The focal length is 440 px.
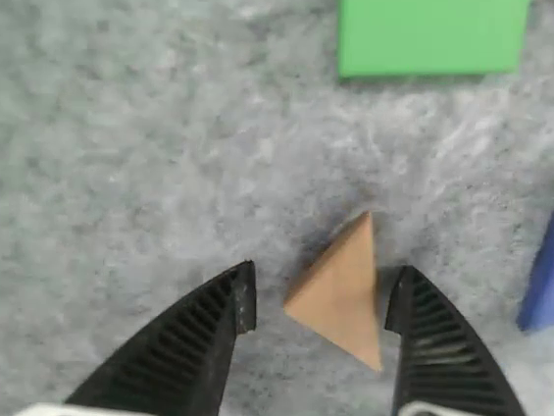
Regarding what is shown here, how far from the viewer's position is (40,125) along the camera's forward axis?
4.17 inches

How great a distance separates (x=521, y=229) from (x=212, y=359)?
9.3cm

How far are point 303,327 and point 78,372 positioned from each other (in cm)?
7.7

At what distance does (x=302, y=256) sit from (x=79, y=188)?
0.064m

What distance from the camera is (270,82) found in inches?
4.06

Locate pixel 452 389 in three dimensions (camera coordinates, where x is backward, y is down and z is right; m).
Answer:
(-0.084, 0.034, 0.033)

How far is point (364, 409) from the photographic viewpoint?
0.556 ft

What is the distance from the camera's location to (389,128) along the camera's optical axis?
11.0 centimetres

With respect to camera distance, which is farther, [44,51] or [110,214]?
[110,214]

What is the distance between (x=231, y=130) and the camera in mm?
109

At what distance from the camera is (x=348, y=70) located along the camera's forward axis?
0.308 ft

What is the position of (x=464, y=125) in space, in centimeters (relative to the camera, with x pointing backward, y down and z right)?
(-11.1, -2.0, 4.6)

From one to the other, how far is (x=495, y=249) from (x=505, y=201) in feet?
0.054

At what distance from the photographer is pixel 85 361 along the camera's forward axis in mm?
149

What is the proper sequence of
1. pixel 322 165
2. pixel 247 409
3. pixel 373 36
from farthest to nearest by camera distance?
pixel 247 409 → pixel 322 165 → pixel 373 36

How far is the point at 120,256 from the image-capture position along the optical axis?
12.7 centimetres

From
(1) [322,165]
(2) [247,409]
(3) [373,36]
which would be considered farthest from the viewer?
(2) [247,409]

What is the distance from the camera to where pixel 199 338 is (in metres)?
0.098

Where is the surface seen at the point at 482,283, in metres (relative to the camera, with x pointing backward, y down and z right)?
(-0.138, 0.023, 0.063)

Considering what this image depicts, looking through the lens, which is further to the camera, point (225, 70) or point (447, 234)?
point (447, 234)

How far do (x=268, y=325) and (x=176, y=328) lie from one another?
0.166 ft

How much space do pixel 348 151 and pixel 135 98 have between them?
0.053m

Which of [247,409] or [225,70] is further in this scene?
[247,409]
